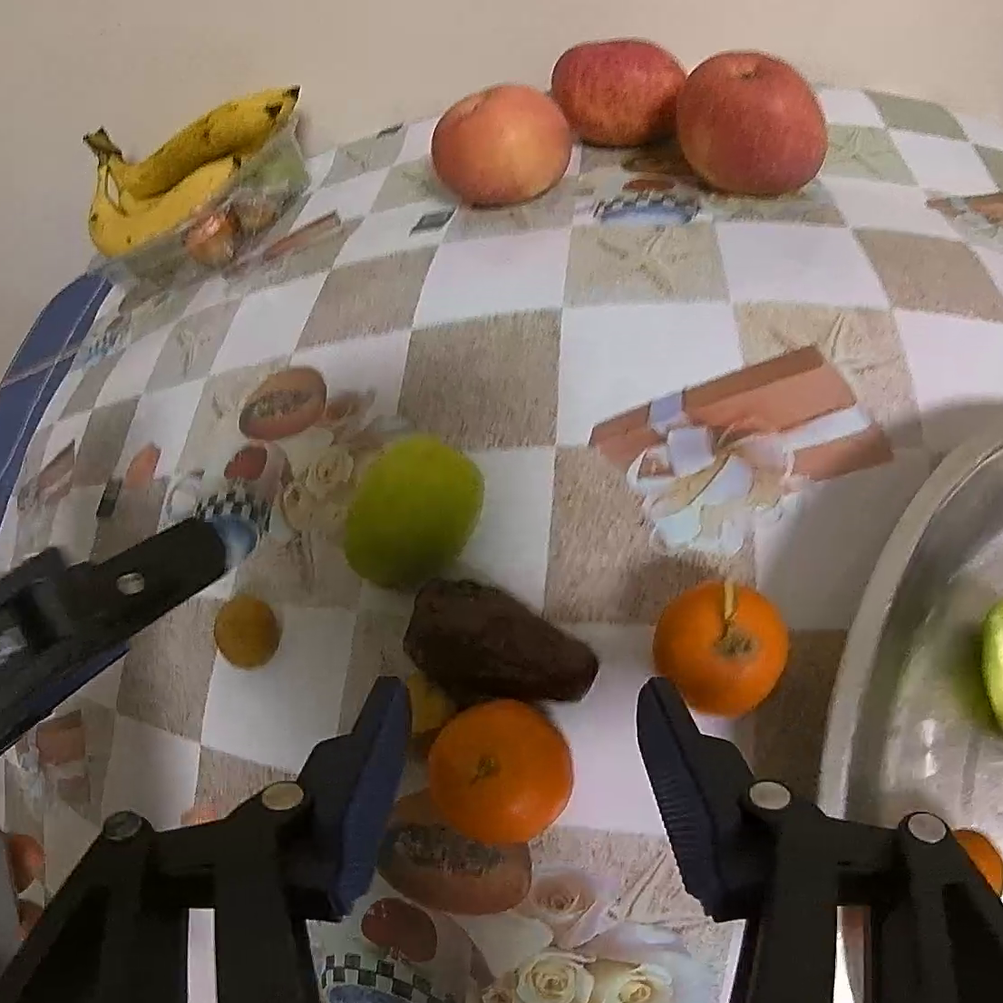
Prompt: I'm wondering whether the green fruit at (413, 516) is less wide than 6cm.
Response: Yes.

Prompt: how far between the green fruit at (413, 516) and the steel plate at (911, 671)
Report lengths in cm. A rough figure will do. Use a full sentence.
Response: As the crow flies, the green fruit at (413, 516) to the steel plate at (911, 671) is 16cm.

